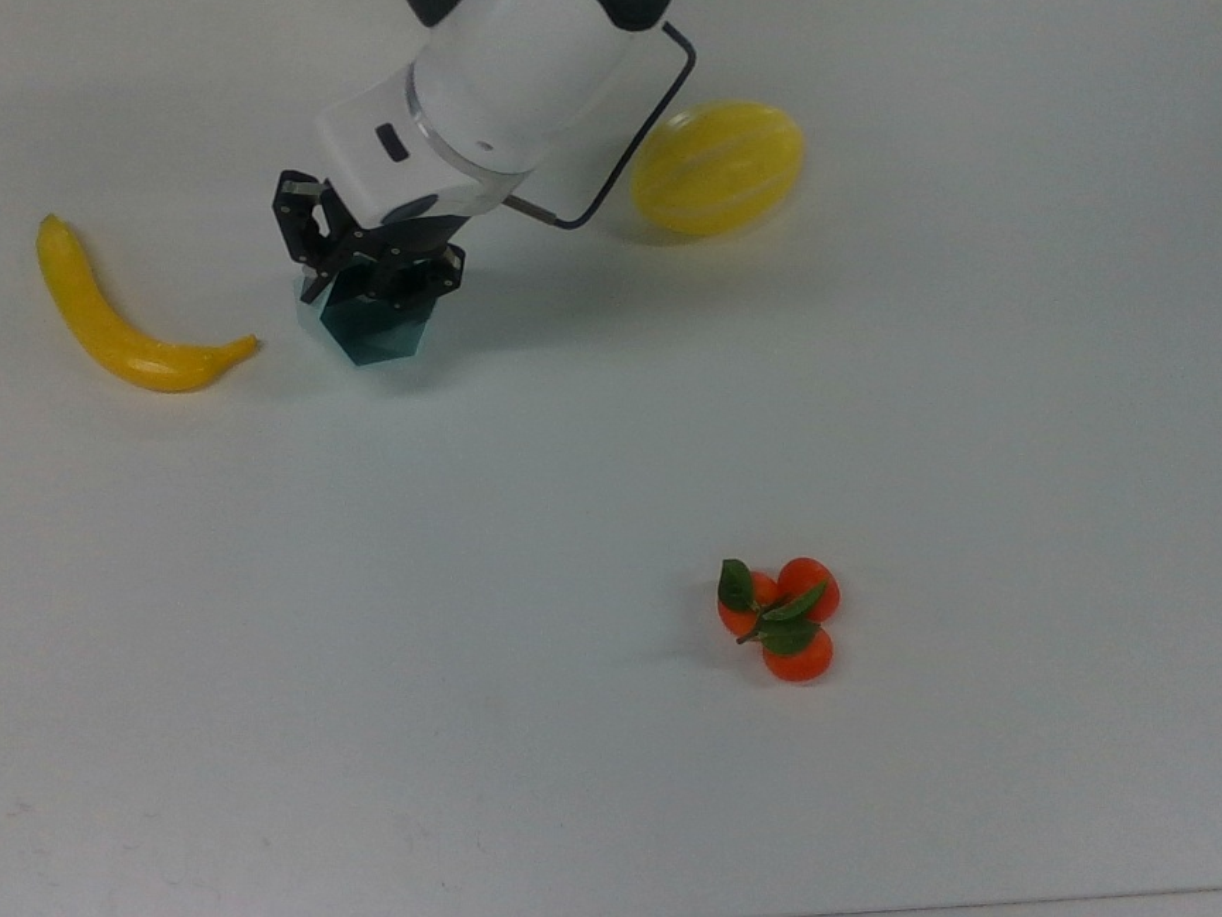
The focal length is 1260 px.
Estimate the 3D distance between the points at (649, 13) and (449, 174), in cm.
13.6
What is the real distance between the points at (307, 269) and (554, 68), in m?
0.293
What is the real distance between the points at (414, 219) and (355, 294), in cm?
13.5
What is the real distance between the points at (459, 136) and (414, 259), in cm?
15.4
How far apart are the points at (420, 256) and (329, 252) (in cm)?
5.6
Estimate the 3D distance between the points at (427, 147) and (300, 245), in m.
0.164
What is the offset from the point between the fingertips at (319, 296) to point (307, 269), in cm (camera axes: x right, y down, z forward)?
-0.4, -1.6, -2.4
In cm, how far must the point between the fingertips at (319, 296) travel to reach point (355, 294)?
3.2
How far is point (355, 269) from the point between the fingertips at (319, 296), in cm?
4.4
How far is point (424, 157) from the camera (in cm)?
65.7
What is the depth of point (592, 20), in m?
0.578
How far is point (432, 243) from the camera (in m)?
0.742
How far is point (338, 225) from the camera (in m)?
0.769
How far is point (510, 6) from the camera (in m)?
0.587
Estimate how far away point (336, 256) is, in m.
0.787
